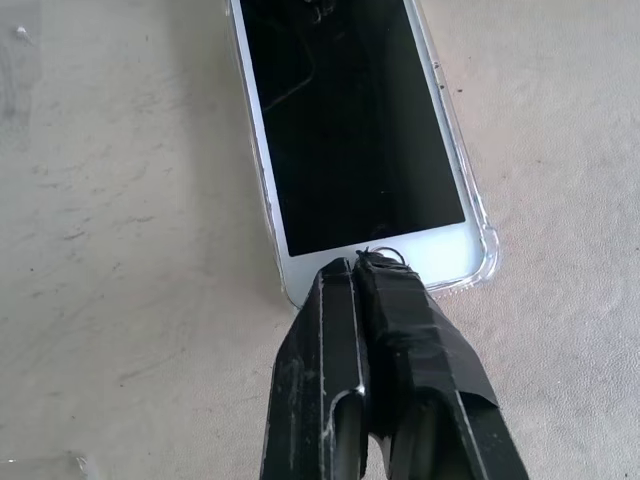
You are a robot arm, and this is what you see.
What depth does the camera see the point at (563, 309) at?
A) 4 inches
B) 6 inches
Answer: A)
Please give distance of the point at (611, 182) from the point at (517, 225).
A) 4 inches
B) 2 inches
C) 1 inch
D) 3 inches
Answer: C)
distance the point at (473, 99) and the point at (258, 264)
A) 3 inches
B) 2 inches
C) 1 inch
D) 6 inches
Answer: A)
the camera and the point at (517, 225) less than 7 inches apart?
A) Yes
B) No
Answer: A)
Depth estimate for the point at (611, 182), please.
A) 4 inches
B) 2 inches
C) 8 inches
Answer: A)
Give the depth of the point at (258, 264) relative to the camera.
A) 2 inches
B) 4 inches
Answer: B)
